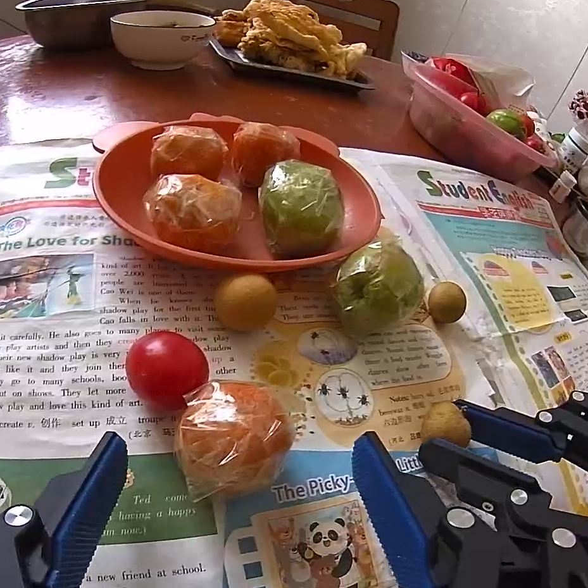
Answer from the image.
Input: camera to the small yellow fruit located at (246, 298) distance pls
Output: 15.6cm
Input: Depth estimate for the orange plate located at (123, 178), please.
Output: 19.1cm
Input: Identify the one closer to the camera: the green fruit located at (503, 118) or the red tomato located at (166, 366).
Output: the red tomato
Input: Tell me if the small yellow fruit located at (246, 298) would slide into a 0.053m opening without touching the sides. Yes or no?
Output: yes
